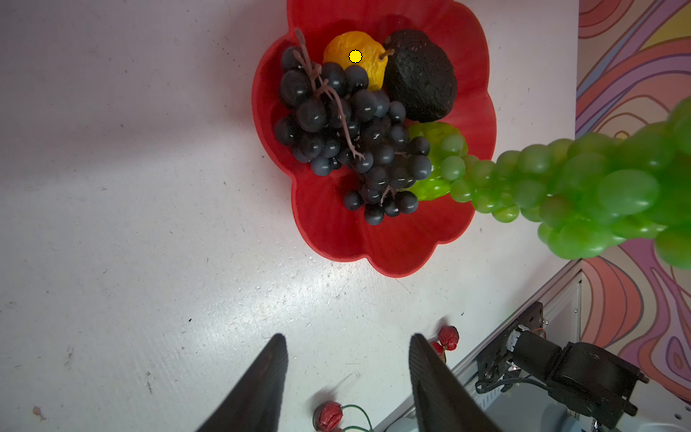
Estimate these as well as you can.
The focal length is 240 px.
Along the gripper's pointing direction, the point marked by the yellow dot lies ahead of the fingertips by 14.3 cm.
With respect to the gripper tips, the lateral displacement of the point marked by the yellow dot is 0.9 cm to the right.
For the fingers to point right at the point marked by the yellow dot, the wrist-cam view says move up.
